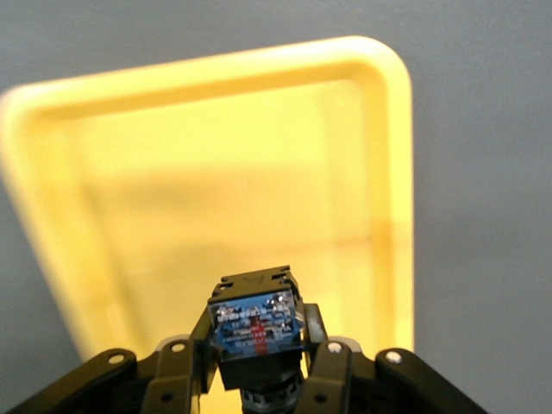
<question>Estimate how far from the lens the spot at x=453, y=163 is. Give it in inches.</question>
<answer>10.1</answer>
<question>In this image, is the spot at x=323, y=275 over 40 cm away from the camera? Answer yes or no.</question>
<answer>no</answer>
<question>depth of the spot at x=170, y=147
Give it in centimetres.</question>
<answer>24.4</answer>
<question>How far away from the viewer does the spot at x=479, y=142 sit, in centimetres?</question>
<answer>25.0</answer>
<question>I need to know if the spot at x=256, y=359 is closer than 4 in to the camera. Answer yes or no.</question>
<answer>no</answer>
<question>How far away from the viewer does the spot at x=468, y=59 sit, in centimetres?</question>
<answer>23.1</answer>
